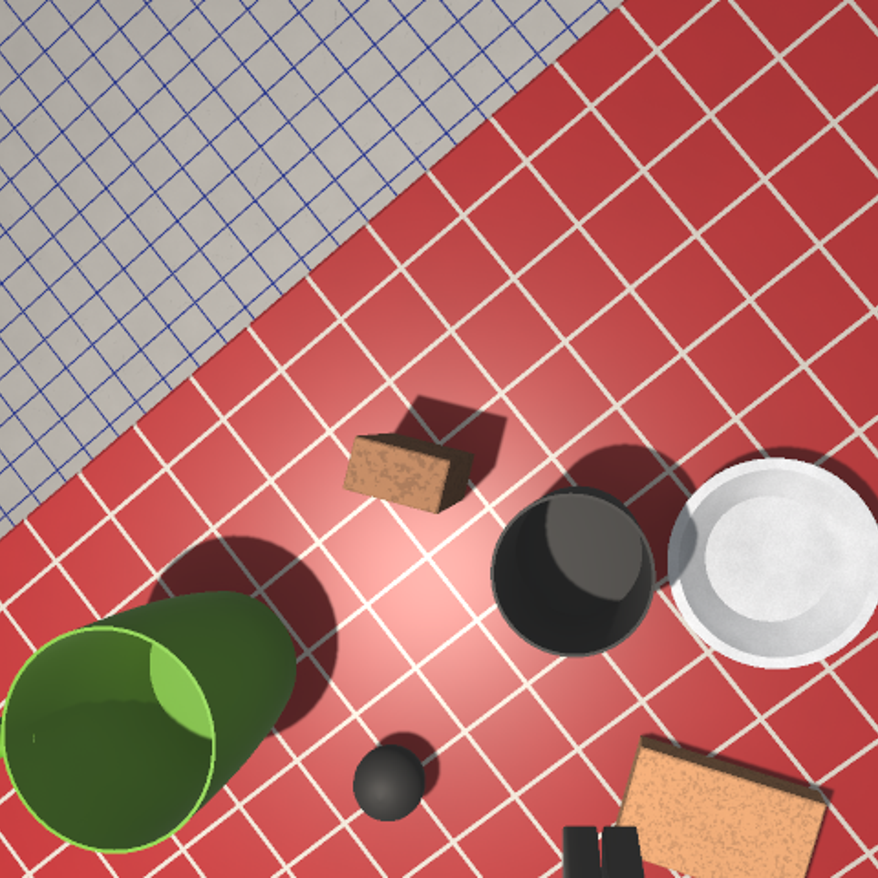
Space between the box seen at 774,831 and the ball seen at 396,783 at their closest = 8.3 cm
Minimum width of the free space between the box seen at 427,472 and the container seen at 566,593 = 2.5 cm
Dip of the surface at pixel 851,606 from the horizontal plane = 45 degrees
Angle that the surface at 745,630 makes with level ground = 43 degrees
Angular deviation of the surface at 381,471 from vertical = 90 degrees
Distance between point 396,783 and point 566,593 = 10.6 cm
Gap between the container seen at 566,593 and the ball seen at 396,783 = 8.4 cm
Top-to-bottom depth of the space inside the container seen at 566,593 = 5.4 cm
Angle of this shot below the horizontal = 78 degrees
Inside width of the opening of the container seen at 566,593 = 5.8 cm
